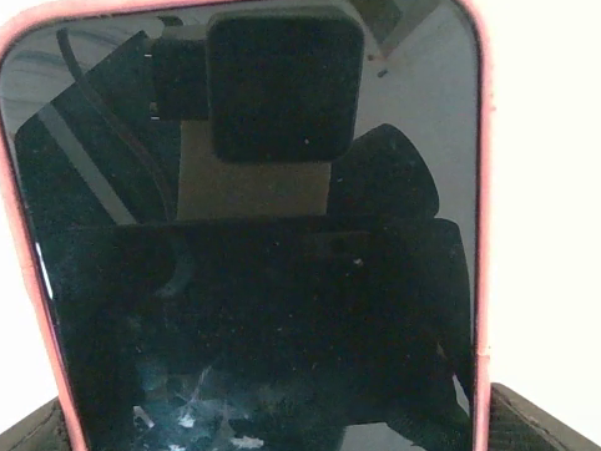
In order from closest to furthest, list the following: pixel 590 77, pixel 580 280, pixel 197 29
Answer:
pixel 197 29
pixel 590 77
pixel 580 280

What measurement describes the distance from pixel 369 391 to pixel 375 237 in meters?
0.026

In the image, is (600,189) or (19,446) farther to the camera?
(600,189)

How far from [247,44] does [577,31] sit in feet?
0.587

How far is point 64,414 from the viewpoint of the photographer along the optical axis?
0.249 feet

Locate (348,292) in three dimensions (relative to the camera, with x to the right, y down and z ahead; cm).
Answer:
(0.7, 1.0, 7.6)

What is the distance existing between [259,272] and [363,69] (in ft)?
0.107

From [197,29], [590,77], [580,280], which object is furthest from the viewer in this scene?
[580,280]

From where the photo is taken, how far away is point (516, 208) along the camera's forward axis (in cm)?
21.4

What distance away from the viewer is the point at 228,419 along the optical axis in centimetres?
7.8

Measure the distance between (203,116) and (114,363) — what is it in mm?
41

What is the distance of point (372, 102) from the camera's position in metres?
0.070

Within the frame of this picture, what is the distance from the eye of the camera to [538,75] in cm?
19.6

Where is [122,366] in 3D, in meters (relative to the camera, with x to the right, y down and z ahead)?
(-0.028, 0.022, 0.075)

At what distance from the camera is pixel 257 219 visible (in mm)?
72

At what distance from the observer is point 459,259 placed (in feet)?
0.253

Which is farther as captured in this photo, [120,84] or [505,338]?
[505,338]

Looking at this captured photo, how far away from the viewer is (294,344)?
76 mm

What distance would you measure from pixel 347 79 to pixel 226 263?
1.24 inches

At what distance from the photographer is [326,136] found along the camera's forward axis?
0.230 ft

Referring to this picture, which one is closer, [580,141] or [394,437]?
[394,437]

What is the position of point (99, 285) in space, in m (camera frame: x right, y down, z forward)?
(-0.030, 0.009, 0.071)
